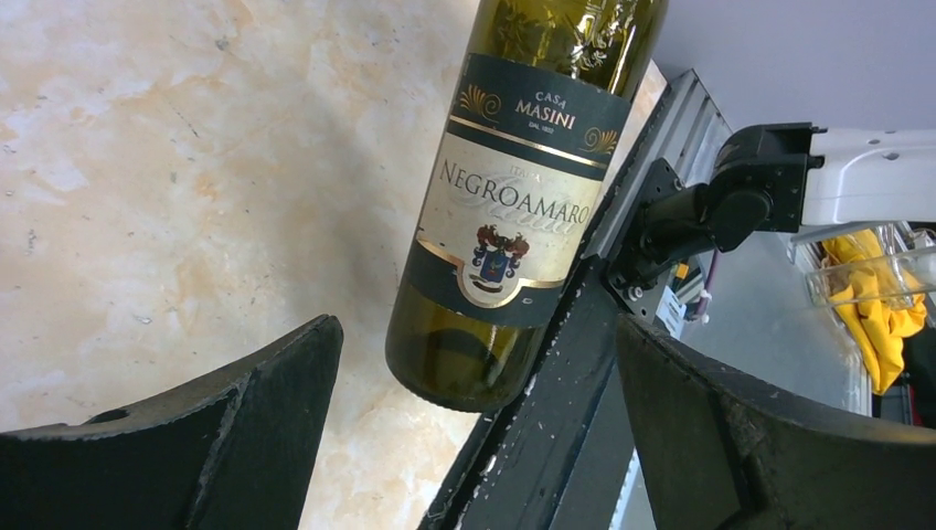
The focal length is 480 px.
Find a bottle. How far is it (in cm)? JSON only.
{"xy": [556, 55], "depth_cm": 17.1}
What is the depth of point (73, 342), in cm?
19.6
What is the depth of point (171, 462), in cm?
6.7
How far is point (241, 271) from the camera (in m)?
0.24
